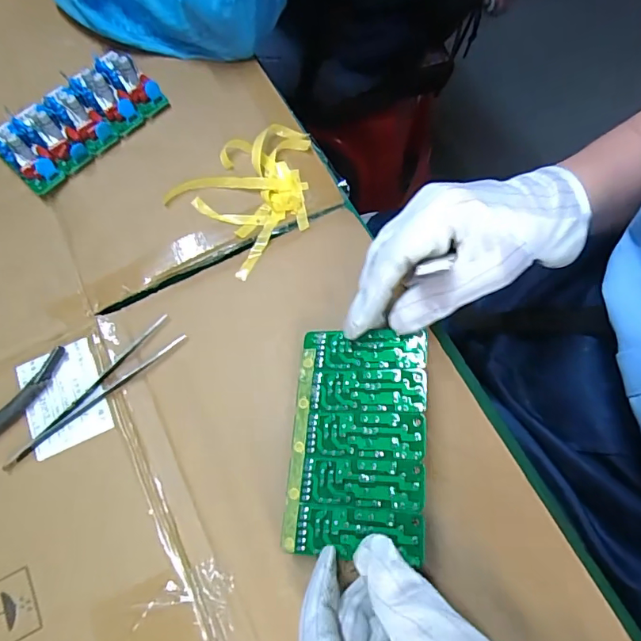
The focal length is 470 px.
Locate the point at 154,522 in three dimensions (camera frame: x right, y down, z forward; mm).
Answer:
(-101, 123, 287)

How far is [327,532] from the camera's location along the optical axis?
0.251 meters

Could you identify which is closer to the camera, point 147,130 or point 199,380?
point 199,380

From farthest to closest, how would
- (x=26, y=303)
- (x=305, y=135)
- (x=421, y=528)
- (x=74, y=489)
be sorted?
(x=305, y=135) → (x=26, y=303) → (x=74, y=489) → (x=421, y=528)

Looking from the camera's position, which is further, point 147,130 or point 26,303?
point 147,130

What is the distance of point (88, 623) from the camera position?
0.263m

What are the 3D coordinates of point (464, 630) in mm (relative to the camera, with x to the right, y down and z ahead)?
(58, 124, 184)

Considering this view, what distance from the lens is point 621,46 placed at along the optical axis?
5.182 feet

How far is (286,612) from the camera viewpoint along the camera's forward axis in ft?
0.861

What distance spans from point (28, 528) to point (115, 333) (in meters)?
0.130

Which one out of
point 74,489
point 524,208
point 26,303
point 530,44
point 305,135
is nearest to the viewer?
point 524,208

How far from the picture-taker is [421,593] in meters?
0.198

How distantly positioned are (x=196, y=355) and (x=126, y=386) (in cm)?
5.0

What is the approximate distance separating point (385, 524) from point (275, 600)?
8.3 centimetres

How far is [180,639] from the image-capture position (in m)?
0.259

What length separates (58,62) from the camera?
0.438m

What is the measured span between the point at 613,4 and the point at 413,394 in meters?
1.883

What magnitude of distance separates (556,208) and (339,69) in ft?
1.533

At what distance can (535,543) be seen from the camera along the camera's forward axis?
263 mm

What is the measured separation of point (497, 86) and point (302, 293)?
1.430 metres

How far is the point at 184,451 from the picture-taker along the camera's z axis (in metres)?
0.300

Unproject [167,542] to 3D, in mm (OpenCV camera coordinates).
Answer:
(-91, 133, 281)
